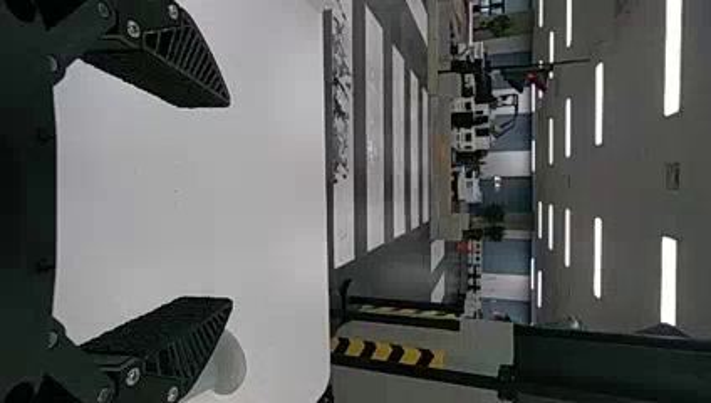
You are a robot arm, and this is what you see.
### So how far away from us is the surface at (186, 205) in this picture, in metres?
0.42 metres

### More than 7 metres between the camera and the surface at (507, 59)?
yes

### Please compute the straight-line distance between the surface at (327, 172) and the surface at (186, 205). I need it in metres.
2.13 metres

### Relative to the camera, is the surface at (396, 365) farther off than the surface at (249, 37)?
yes

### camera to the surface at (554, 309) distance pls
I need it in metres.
9.39 metres

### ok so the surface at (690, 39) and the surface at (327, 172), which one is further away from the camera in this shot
the surface at (690, 39)

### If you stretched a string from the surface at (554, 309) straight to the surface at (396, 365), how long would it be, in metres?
9.46 metres

